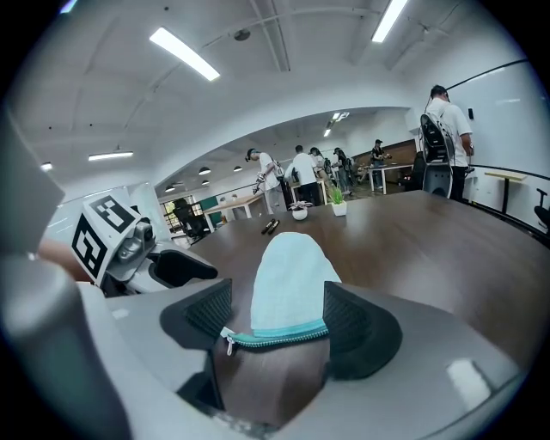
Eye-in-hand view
Let me know the depth of the zipper at (277, 333). No need to be exact. Use a full sentence.
The z-distance from the camera to the zipper at (277, 333) is 13 cm.
Give the depth of the spot at (312, 99) relative to the camera. No need to be exact. Use a full sentence.
From the viewpoint of this photo, the spot at (312, 99) is 205 cm away.
Next: the spot at (202, 248) or the spot at (191, 223), which is closer to the camera? Use a full sentence.
Of the spot at (191, 223) and the spot at (202, 248), the one nearer the lens is the spot at (202, 248).
If I drew a straight line from the spot at (273, 295) to the spot at (312, 99), how long would it be? No need to be exact. Use a full sentence.
The distance of the spot at (273, 295) from the spot at (312, 99) is about 325 cm.
Depth to the spot at (214, 224), please. No need to be exact. Use a full sentence.
In camera coordinates, the spot at (214, 224) has a depth of 297 cm.
How far away from the viewer does the spot at (386, 229) sit? No need to be exact. Use a full sentence.
The z-distance from the camera to the spot at (386, 229) is 30 cm.
